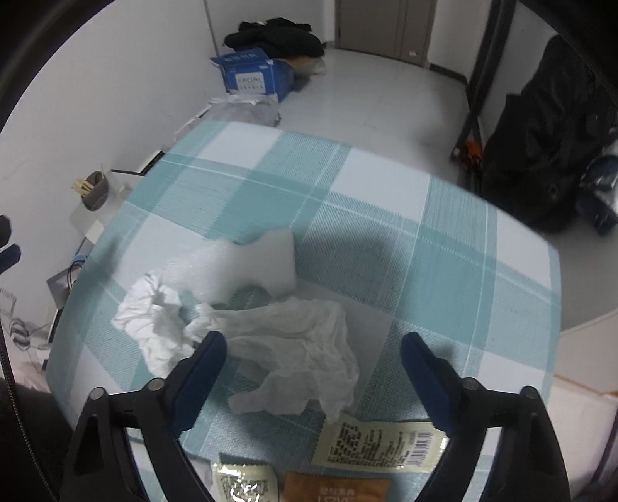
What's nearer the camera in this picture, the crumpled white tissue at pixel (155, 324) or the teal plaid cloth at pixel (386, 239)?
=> Between the crumpled white tissue at pixel (155, 324) and the teal plaid cloth at pixel (386, 239), the one that comes first in depth is the crumpled white tissue.
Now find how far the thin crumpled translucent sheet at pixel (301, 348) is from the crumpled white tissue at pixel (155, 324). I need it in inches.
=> The distance of the crumpled white tissue at pixel (155, 324) from the thin crumpled translucent sheet at pixel (301, 348) is about 3.7 in.
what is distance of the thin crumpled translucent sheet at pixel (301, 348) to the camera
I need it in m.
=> Seen from the camera, the thin crumpled translucent sheet at pixel (301, 348) lies at a depth of 0.120 m.
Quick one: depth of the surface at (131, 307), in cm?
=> The surface at (131, 307) appears at a camera distance of 12.8 cm.
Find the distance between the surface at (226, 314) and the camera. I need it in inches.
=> In this image, the depth of the surface at (226, 314) is roughly 5.0 in.
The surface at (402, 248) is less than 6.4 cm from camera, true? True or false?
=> False.
